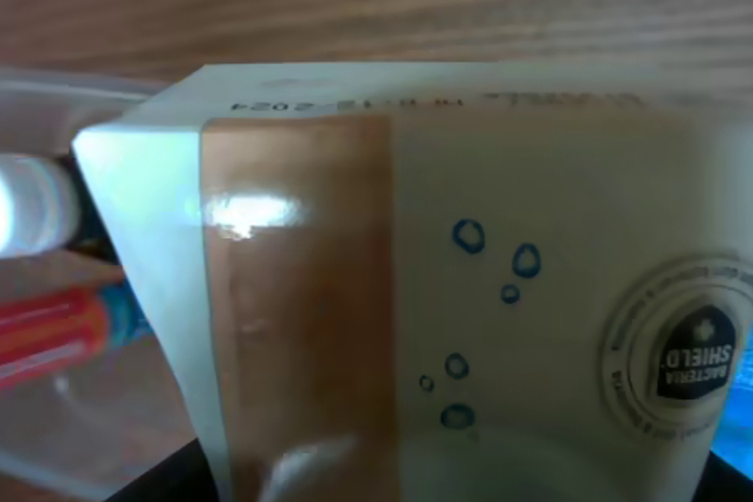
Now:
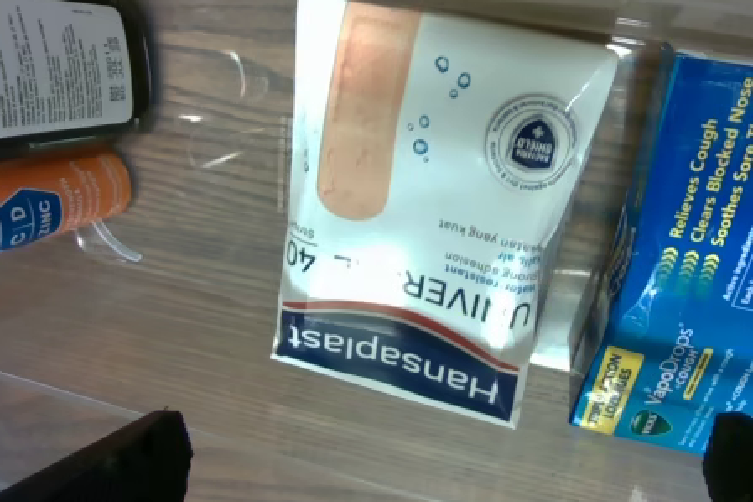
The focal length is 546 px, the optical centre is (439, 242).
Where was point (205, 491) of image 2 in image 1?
out of view
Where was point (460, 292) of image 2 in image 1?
hidden
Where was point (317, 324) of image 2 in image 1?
hidden
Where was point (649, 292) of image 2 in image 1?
hidden
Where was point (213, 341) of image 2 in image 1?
hidden
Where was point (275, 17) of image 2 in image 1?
hidden
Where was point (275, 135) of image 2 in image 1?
hidden
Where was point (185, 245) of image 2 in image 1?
hidden
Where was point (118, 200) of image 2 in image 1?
hidden
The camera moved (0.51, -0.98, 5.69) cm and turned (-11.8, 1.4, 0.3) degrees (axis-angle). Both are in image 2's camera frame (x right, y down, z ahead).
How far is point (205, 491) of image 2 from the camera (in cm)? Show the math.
Match in image 1: out of view, so can't triangulate
Estimated depth ≈ 25.2 cm
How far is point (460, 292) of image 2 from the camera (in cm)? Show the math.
Match in image 1: hidden, so can't triangulate
Estimated depth ≈ 14.4 cm
